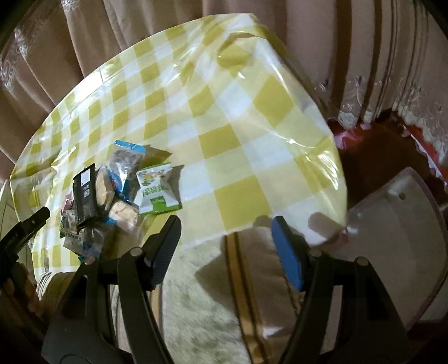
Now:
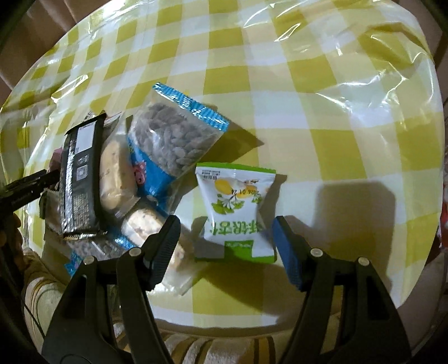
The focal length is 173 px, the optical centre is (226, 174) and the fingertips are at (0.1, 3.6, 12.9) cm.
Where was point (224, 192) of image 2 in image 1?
[147, 178]
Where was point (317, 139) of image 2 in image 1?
[202, 139]
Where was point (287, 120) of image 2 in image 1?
[186, 136]
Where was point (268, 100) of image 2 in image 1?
[176, 129]
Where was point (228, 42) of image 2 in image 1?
[156, 101]
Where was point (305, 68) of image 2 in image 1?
[198, 99]
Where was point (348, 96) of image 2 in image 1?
[222, 104]
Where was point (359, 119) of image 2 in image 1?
[232, 114]
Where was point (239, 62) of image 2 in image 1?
[162, 113]
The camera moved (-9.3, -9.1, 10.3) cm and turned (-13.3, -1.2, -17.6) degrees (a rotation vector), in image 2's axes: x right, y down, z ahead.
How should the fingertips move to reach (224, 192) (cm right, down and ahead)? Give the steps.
Match in image 1: (147, 178)
Lens distortion: small
Without the rotation = (147, 178) rotated by (13.3, 1.2, 17.6) degrees = (157, 114)
Parallax in y = 114 - 192 = -78 px
Pixels from centre = 114 - 174 = -60 px
Depth = (focal length * move down - pixels from centre * move ahead) / parallax = (173 * (-9.1) - (-60) * 10.3) / (-78) = (-1574.3 - (-618)) / (-78) = -956.3 / (-78) = 12.3 cm
Right of the camera = (x - centre x) * depth / focal length = (224 - 226) * 12.3 / 173 = -0.1 cm
Down from the camera = (y - centre y) * depth / focal length = (192 - 174) * 12.3 / 173 = 1.3 cm
Offset = (right, down, depth) - fingertips = (-0.1, 1.3, 12.3) - (0.1, 3.6, 12.9) = (-0.2, -2.3, -0.6) cm
Would closing now pinch that exact spot? no
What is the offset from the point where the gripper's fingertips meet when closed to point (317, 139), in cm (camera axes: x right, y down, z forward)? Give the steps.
Match in image 1: (202, 139)
Lens distortion: too large to triangulate
Depth: about 15.0 cm
Right of the camera: about 8.8 cm
Down from the camera: about -3.4 cm
Offset = (right, down, depth) - fingertips = (8.8, -3.4, 15.0) - (0.1, 3.6, 12.9) = (8.7, -7.0, 2.1) cm
Would closing now pinch that exact spot? no
